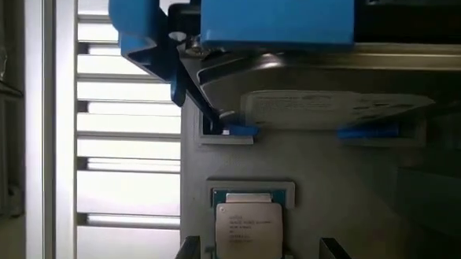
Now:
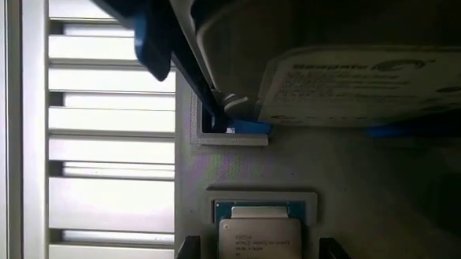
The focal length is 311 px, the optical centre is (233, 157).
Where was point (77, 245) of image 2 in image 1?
[100, 226]
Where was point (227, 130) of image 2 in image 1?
[223, 132]
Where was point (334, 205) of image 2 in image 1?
[310, 193]
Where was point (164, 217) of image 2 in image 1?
[172, 203]
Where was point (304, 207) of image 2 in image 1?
[284, 194]
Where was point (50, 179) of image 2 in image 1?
[78, 172]
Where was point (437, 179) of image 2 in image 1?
[393, 171]
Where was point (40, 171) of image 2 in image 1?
[69, 165]
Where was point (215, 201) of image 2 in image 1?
[213, 189]
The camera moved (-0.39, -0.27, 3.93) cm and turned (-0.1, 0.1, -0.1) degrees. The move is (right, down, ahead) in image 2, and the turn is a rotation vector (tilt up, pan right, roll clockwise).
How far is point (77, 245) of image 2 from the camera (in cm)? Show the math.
Match in image 1: (100, 226)
Lens distortion: small
Corrected for the turn = (100, 226) rotated by (0.1, -0.1, 0.1) degrees = (99, 225)
Shift in x = 99 - 77 = 22 px
Pixels from centre = 99 - 233 = -134 px
Depth = (focal length * move right - pixels from centre * move ahead) / shift = (311 * (-0.39) - (-134) * 3.93) / 22 = (-121.29 - (-526.62)) / 22 = 405.33 / 22 = 18.4 cm
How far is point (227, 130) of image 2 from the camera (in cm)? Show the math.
Match in image 1: (223, 132)
Lens distortion: small
Corrected for the turn = (223, 132) rotated by (0.1, -0.1, 0.1) degrees = (222, 131)
Shift in x = 222 - 227 = -5 px, too small to triangulate
Depth ≈ 16.0 cm
